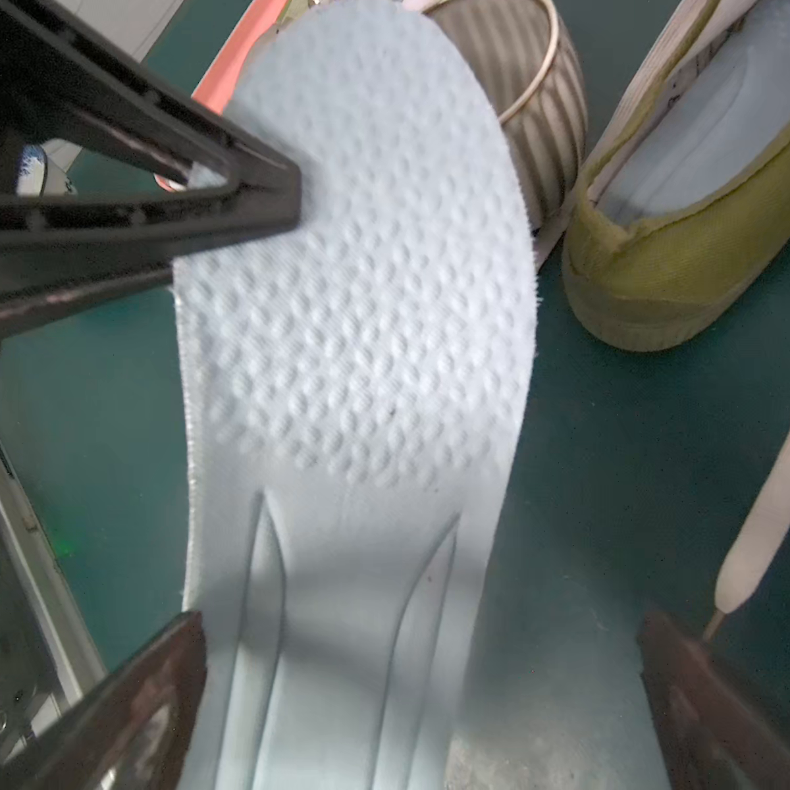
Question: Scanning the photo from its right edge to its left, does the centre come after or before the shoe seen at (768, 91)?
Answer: after

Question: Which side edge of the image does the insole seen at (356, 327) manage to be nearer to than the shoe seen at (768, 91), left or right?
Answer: left

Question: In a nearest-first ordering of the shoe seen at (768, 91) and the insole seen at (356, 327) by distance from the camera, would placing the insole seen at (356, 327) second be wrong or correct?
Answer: wrong

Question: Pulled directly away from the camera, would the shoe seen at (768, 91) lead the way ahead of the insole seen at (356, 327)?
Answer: yes

